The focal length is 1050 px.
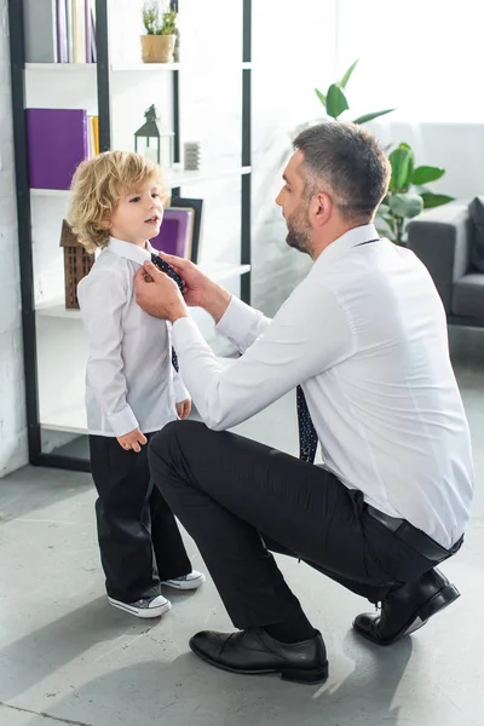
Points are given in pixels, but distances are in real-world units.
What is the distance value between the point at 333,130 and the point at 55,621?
118cm

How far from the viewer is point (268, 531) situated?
6.54 feet

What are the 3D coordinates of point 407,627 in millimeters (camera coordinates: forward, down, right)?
(2129, 538, 336)

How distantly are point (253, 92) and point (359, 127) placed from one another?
250 cm

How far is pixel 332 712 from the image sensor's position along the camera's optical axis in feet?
6.29

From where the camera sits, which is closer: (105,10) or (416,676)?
(416,676)

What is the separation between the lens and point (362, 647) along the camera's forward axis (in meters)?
2.14

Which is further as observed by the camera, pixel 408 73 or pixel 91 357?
pixel 408 73

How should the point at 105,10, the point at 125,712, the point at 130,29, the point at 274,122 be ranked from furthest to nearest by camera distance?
the point at 274,122, the point at 130,29, the point at 105,10, the point at 125,712

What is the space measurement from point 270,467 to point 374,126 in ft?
12.1

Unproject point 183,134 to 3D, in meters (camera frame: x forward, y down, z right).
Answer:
(3.78, -0.82, -0.21)

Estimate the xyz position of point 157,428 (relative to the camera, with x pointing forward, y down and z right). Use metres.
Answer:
(2.31, 0.15, -0.19)

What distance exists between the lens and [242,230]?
12.7ft

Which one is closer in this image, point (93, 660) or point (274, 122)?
point (93, 660)

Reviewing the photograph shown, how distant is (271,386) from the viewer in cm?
191

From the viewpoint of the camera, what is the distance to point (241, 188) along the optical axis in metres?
3.94

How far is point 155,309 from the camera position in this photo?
2164mm

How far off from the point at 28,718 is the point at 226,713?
1.17 ft

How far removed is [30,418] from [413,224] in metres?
2.04

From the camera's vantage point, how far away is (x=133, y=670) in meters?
2.04

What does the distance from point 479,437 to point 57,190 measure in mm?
1599

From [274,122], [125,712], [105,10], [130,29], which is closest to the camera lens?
[125,712]

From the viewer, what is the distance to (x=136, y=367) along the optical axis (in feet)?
7.38
